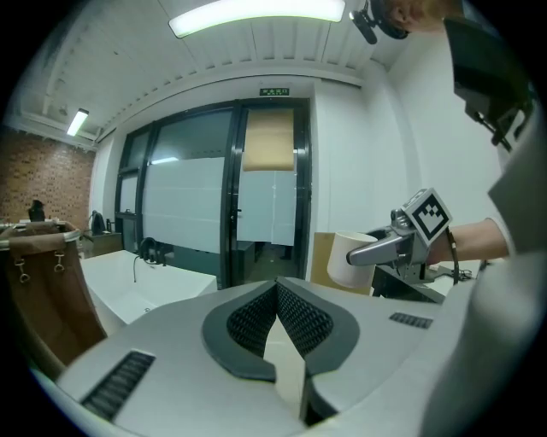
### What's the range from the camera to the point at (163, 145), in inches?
Approximately 60.7 in.

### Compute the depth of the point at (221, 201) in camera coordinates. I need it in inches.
Approximately 54.4 in.

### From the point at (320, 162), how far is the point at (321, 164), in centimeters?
Approximately 1.7 cm.

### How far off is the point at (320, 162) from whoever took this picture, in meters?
Approximately 1.038 m.

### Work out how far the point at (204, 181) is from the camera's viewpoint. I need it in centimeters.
Approximately 147.4 cm.

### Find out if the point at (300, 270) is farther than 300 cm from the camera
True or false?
False.

